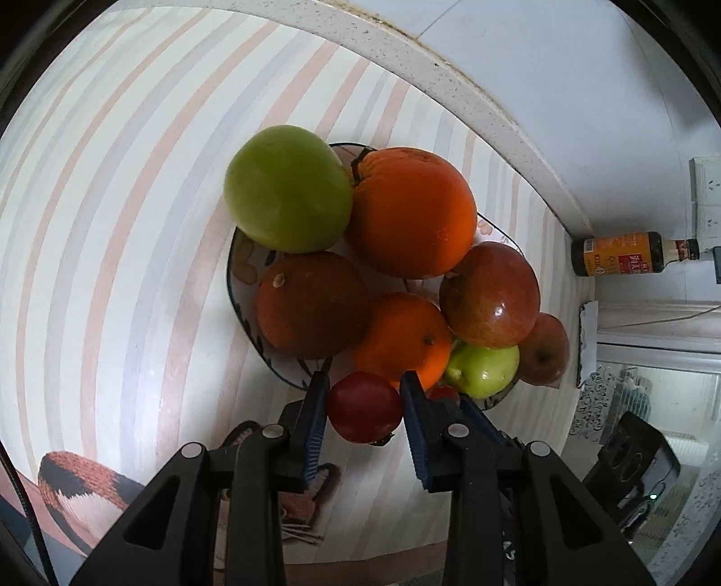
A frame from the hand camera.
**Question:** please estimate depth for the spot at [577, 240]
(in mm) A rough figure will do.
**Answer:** Roughly 357 millimeters

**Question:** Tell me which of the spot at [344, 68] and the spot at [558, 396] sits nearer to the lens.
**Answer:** The spot at [344, 68]

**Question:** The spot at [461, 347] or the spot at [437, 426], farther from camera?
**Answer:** The spot at [461, 347]

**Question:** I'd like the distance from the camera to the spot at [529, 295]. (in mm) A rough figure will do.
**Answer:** Roughly 133 millimeters

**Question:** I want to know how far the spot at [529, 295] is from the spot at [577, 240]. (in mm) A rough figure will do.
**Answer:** Roughly 369 millimeters

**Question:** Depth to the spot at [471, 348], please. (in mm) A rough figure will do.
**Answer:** Roughly 176 millimeters

